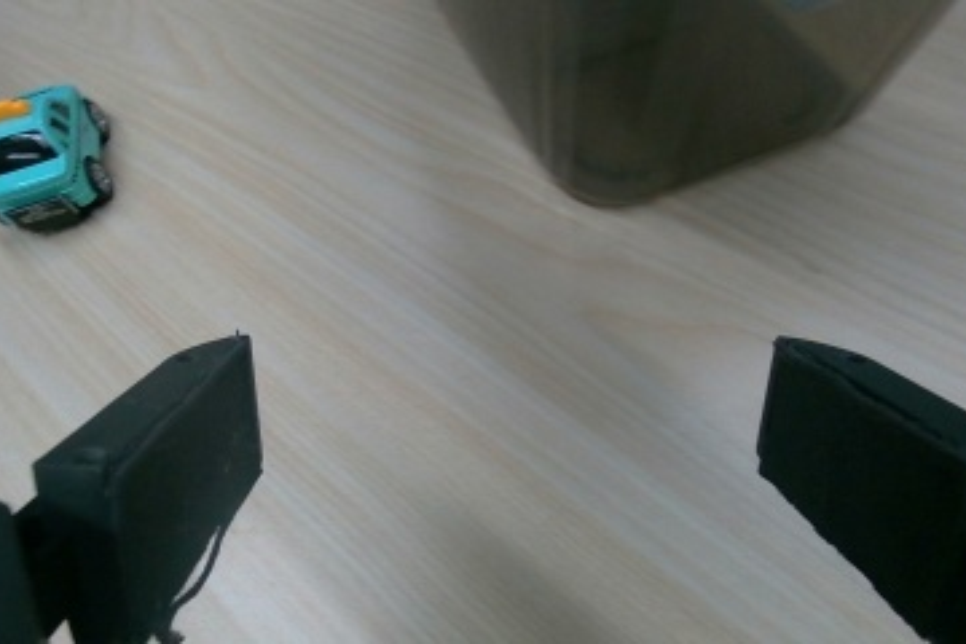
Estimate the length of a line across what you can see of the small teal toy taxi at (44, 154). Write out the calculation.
Real size ~ 4.9 cm
Opposite edges: (29, 94), (63, 226)
Apparent size = sqrt((63 - 29)**2 + (226 - 94)**2) = 136 px
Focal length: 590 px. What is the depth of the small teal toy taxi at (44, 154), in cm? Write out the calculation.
Depth = focal length * real size / apparent size = 590 * 4.9 / 136 = 21.3 cm
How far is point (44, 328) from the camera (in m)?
0.207
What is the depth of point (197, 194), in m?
0.231
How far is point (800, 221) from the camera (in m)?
0.198
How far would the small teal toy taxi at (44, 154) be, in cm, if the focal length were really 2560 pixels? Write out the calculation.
Depth = focal length * real size / apparent size = 2560 * 4.9 / 136 = 92.2 cm
